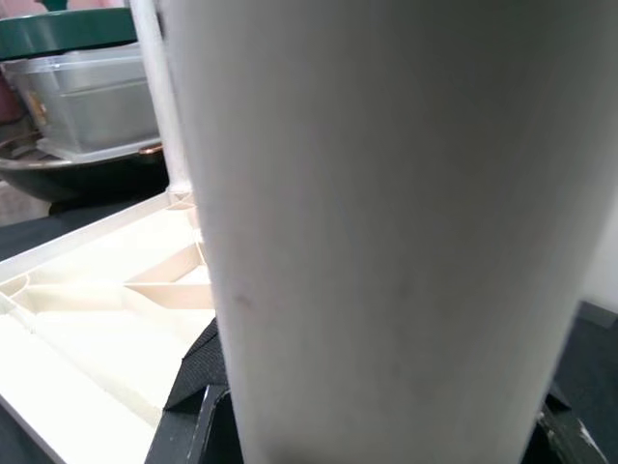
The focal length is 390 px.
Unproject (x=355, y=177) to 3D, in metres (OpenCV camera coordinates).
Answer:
(0.006, -0.006, 0.048)

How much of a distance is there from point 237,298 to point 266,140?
0.025 m

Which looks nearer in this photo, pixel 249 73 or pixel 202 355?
pixel 249 73

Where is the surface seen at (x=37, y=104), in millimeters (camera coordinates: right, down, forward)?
(-368, -168, 523)

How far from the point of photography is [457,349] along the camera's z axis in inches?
2.16

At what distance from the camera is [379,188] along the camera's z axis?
4.8cm

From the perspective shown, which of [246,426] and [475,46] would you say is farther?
[246,426]

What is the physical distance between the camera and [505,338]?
0.181 feet

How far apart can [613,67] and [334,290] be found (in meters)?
0.041

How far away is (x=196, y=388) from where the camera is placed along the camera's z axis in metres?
0.067

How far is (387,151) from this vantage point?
0.152 ft

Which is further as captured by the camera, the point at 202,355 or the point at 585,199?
the point at 202,355

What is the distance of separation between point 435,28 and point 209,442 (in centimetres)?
6.4

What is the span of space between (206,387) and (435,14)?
0.210ft

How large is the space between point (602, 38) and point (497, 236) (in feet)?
0.077

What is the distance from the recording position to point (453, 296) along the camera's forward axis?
5.2cm

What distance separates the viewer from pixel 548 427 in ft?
0.210

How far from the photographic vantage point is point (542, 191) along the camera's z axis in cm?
4.7

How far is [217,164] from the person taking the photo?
0.053 m

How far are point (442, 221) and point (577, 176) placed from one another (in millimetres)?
17

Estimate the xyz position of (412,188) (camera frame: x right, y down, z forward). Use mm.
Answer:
(13, -5, 47)
